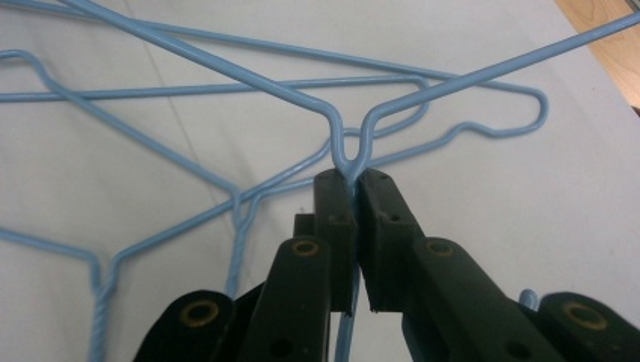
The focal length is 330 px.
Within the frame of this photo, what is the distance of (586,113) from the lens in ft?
0.77

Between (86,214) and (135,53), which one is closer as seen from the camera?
(86,214)

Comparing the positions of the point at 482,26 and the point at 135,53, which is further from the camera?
the point at 482,26

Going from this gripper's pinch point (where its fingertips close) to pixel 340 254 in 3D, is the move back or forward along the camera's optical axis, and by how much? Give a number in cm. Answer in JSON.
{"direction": "back", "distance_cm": 3.5}

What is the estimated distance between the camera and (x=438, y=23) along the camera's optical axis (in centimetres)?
23.7

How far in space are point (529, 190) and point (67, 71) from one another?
29.9 cm

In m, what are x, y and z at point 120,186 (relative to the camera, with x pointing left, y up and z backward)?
(0.112, -0.003, -0.183)

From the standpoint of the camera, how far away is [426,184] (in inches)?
8.16

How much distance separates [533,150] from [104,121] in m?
0.27

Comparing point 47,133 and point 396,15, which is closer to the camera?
point 47,133

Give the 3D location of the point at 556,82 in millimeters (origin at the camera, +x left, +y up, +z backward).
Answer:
(-174, 72, -239)

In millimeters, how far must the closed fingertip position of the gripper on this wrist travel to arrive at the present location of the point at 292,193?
86

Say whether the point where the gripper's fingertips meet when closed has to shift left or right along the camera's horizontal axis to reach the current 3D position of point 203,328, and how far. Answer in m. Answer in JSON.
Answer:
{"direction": "left", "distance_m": 0.028}

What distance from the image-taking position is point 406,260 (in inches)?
2.91

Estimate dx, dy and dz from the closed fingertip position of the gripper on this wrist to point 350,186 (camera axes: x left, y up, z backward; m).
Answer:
(-0.001, 0.005, 0.012)

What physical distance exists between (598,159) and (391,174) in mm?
152

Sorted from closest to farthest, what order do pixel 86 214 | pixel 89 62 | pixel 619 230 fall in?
pixel 86 214
pixel 89 62
pixel 619 230

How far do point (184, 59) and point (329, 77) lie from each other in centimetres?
9.3

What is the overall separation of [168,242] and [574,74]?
0.990 ft

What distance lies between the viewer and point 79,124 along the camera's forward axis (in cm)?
18.8

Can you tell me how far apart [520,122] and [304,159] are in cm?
15.3

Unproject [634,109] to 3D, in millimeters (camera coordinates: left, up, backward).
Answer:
(-255, 58, -264)

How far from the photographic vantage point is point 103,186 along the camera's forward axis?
0.18 metres

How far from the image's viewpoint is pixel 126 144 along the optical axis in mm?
189

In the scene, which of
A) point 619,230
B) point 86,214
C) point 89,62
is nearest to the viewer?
point 86,214

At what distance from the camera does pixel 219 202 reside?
0.19m

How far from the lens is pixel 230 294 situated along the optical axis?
175 millimetres
